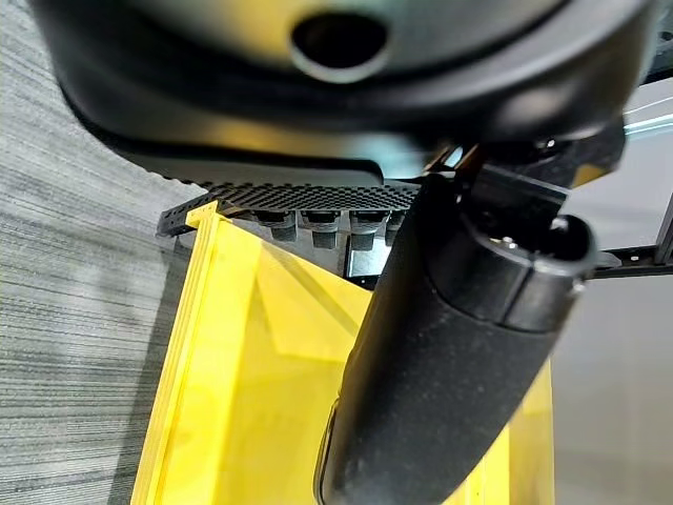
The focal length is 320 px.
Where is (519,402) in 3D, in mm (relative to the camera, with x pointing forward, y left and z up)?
(67, -35, -29)

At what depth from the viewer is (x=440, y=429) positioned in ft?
0.233

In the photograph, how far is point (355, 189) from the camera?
90 mm

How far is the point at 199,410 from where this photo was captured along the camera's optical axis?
0.437 meters

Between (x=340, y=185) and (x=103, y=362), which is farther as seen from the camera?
(x=103, y=362)

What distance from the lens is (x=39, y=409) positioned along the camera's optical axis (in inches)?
17.55

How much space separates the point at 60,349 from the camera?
469mm

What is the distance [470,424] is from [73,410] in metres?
0.626

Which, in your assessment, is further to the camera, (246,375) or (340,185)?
(246,375)

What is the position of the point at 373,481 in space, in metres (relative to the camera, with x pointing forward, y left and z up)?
(0.082, -0.006, -0.056)

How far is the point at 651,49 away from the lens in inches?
1.62

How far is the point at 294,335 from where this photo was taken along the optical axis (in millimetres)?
572

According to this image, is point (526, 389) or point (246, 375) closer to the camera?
point (526, 389)

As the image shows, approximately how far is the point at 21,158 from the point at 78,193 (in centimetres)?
7.8

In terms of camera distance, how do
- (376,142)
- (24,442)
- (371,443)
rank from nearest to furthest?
(376,142) → (371,443) → (24,442)

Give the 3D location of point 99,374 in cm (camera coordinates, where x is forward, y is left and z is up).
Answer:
(50.0, 39.6, -17.1)

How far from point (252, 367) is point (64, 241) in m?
0.344

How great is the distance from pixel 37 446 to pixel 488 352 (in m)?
0.648

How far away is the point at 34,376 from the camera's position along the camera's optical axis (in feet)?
1.463

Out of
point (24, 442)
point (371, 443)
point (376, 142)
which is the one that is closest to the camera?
point (376, 142)

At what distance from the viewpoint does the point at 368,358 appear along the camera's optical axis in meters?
0.075

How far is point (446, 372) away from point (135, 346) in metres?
0.617

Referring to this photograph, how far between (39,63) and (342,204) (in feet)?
2.216
